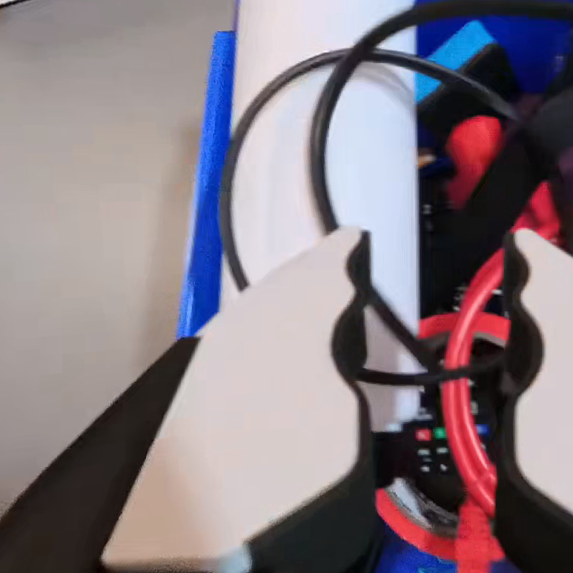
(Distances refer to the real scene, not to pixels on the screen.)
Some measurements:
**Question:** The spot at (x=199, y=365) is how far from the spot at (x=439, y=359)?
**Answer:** 0.148 m

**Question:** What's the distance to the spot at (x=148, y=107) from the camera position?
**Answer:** 0.436 m

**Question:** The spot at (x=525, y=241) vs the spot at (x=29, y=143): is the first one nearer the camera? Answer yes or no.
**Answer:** Yes

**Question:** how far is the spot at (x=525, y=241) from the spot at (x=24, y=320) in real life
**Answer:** 0.411 m

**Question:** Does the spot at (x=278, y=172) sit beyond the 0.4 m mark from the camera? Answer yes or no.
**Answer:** No

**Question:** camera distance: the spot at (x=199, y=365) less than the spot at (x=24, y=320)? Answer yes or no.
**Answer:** Yes

